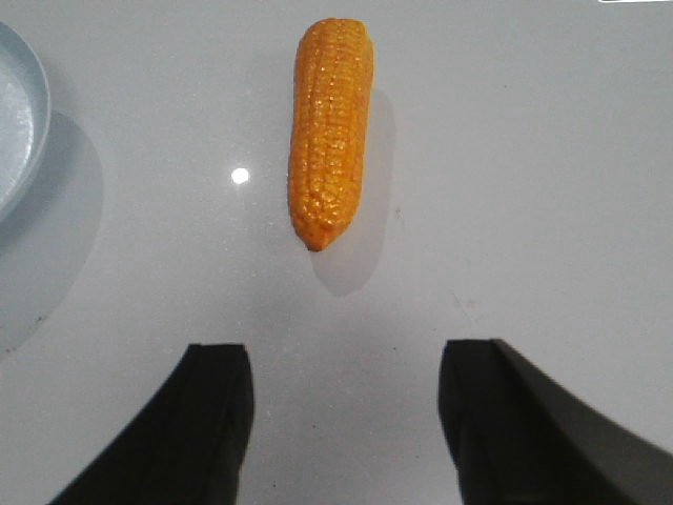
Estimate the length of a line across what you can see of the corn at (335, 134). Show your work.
Real span: about 3.7 cm
Edges: (293, 132), (364, 137)
Span in the image = sqrt((364 - 293)^2 + (137 - 132)^2) = 71 px
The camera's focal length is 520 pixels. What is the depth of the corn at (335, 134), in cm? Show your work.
Depth = focal length * real span / span in the image = 520 * 3.7 / 71 = 27.1 cm
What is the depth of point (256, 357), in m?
0.26
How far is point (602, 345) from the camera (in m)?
0.25
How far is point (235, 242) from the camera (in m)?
0.29
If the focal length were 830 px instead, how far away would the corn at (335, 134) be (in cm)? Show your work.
Depth = focal length * real span / span in the image = 830 * 3.7 / 71 = 43.3 cm
